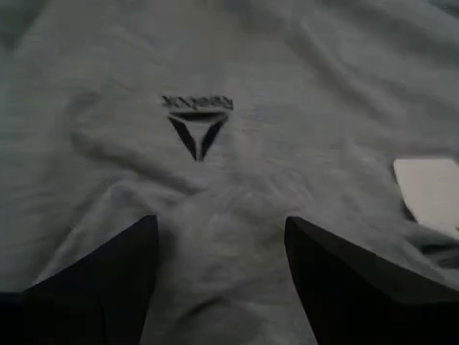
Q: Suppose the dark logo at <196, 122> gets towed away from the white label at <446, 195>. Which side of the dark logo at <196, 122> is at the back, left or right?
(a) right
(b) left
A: (a) right
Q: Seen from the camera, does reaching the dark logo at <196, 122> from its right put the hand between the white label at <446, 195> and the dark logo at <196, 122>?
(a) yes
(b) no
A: (a) yes
